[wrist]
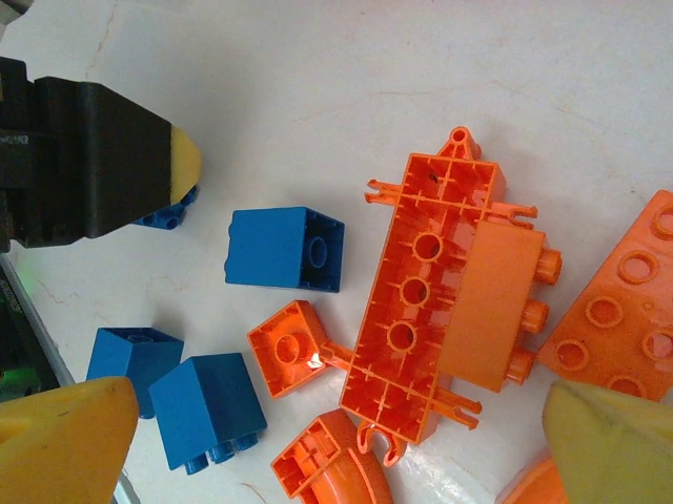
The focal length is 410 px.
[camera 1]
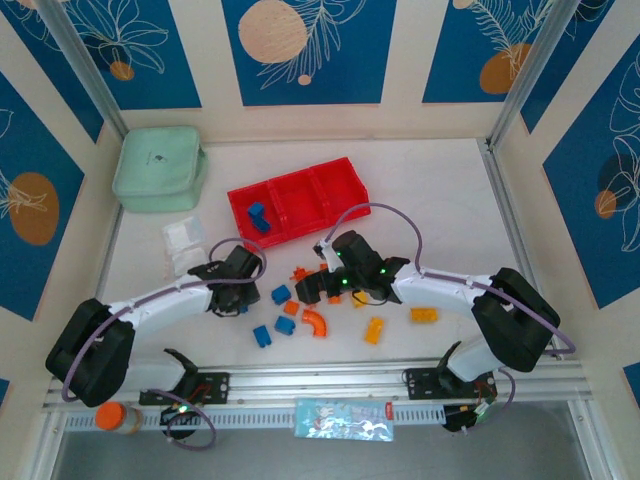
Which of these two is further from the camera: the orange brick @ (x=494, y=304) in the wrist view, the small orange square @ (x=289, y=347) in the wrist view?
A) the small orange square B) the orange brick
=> A
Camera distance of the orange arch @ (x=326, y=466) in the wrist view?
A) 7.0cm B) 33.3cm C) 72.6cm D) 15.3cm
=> D
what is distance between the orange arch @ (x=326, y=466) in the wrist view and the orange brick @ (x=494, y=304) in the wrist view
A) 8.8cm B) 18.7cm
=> A
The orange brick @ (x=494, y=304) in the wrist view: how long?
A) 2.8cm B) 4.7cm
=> B
